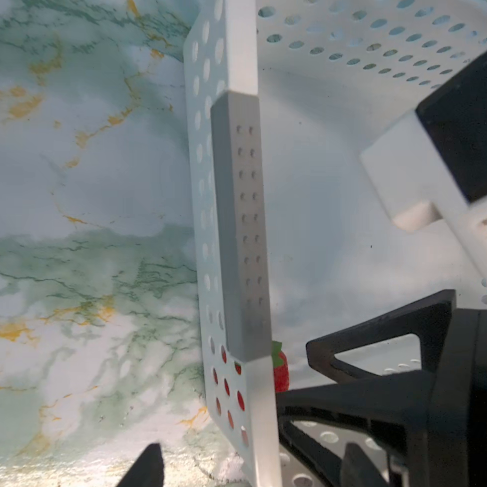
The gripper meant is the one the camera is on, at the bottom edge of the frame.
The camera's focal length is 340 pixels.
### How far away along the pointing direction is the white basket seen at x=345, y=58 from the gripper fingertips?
approx. 18.2 cm

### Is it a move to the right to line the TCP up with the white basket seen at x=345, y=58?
yes

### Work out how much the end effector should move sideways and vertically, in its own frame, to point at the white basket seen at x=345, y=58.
right: 6.3 cm; up: 10.6 cm

